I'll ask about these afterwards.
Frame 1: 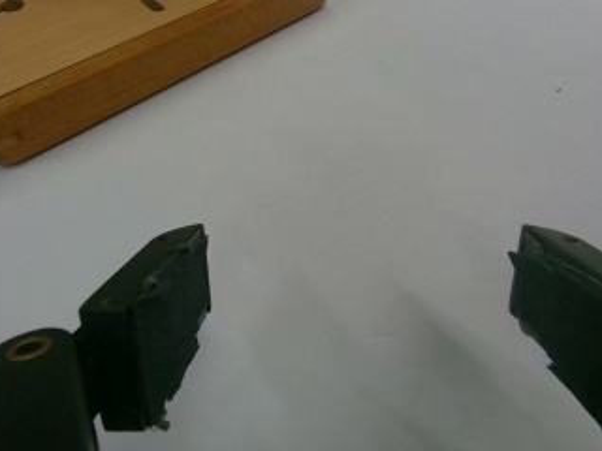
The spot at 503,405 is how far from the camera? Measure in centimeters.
11.0 centimeters, roughly.
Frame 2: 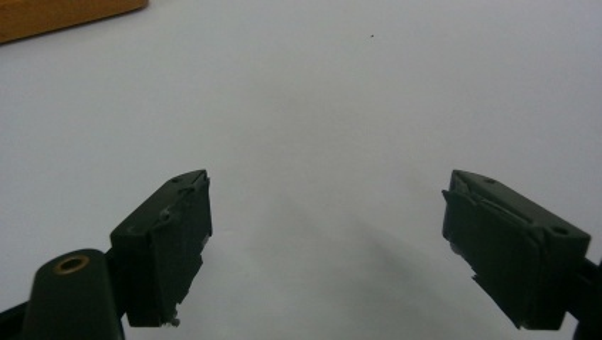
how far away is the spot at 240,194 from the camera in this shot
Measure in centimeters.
13.5 centimeters.
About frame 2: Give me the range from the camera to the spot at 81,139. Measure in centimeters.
The depth is 14.6 centimeters.
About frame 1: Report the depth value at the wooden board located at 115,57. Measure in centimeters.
About 15.9 centimeters.
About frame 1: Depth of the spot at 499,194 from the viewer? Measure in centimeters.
Depth: 14.9 centimeters.
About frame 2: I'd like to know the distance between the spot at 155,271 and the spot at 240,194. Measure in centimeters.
Estimated: 7.2 centimeters.
